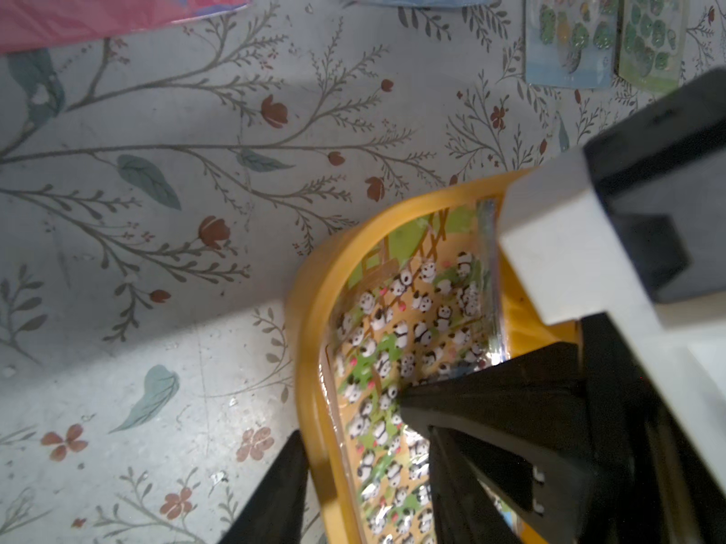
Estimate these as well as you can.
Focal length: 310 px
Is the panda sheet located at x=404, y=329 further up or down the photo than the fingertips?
Up.
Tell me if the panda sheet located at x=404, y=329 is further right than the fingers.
yes
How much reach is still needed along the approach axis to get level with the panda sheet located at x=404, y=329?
Roughly 5.3 centimetres.
